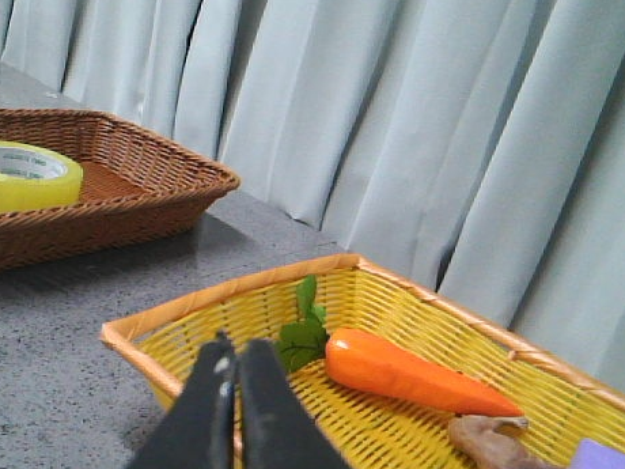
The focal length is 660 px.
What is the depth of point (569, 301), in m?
0.643
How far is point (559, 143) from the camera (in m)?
0.614
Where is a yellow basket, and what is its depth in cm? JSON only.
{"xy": [391, 441], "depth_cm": 44.2}
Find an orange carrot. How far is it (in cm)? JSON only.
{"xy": [362, 362], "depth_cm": 46.6}
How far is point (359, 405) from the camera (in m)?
0.472
